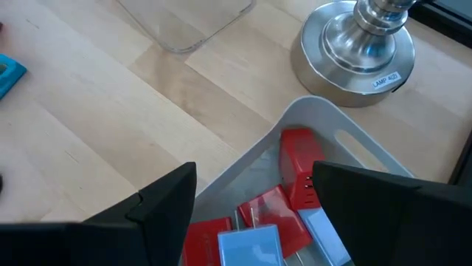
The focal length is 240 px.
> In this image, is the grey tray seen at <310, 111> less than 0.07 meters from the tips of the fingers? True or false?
False
